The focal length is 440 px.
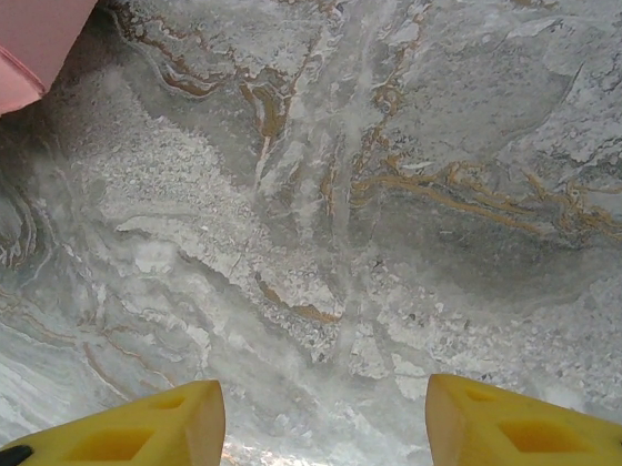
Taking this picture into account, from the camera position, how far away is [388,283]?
158mm

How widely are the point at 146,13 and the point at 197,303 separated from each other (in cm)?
14.3

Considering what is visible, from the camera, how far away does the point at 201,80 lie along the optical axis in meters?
0.196

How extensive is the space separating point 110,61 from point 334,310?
16.9cm

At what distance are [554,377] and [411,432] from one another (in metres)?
0.051

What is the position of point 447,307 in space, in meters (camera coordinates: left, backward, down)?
(-0.047, -0.149, 0.026)

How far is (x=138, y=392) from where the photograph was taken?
0.660ft

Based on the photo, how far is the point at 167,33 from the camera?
20.6cm

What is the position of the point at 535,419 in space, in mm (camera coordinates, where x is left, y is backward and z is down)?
(-37, -70, 31)

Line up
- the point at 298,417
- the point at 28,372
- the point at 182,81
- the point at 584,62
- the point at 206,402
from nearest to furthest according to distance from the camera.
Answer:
1. the point at 206,402
2. the point at 584,62
3. the point at 298,417
4. the point at 182,81
5. the point at 28,372

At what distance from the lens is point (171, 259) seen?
0.648ft

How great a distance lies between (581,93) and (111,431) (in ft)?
0.513

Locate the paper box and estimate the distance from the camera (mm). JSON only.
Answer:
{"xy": [19, 34], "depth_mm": 159}

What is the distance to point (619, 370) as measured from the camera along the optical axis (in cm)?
12.8

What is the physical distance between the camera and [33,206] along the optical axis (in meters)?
0.237

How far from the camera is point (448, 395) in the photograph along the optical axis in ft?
0.260

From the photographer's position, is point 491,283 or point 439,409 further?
point 491,283

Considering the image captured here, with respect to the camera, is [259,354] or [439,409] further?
[259,354]
